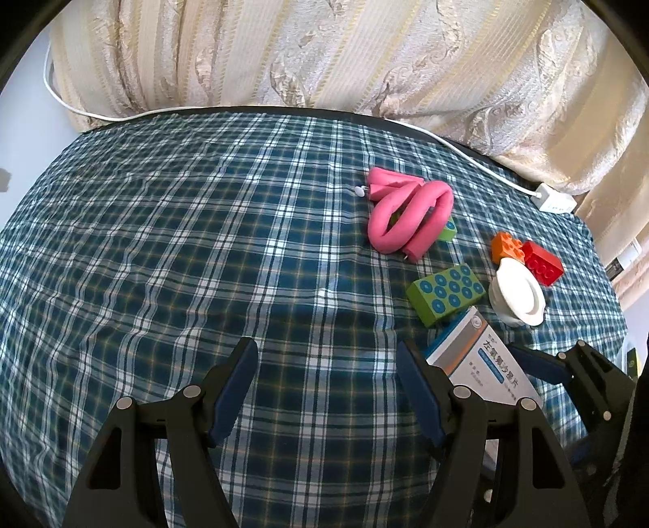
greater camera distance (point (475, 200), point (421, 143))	point (421, 143)
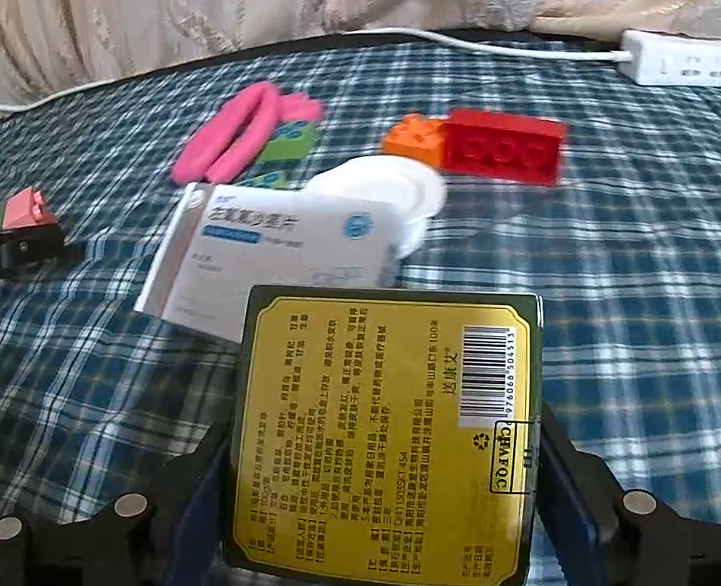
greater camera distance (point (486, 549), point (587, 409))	point (587, 409)
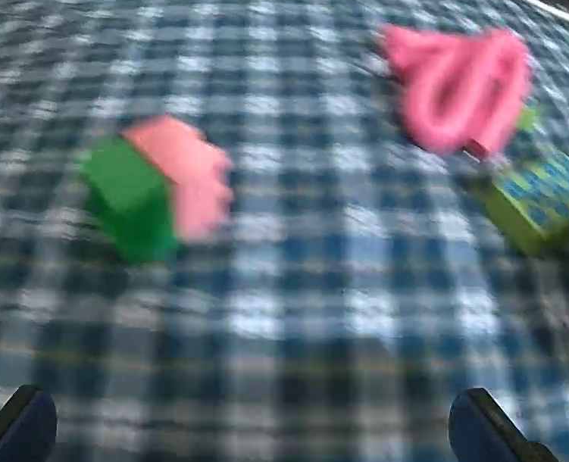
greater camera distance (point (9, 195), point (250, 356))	point (9, 195)
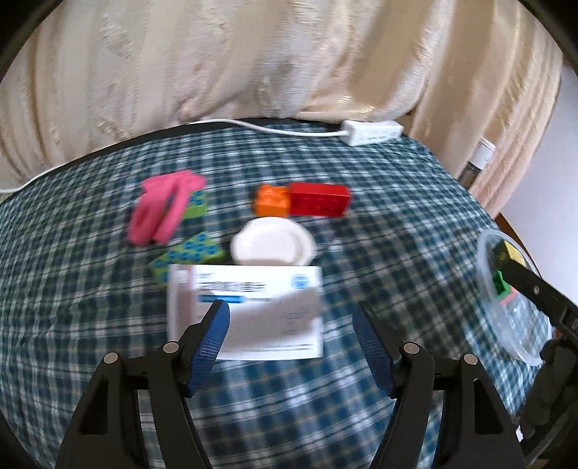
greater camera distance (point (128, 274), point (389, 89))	point (389, 89)
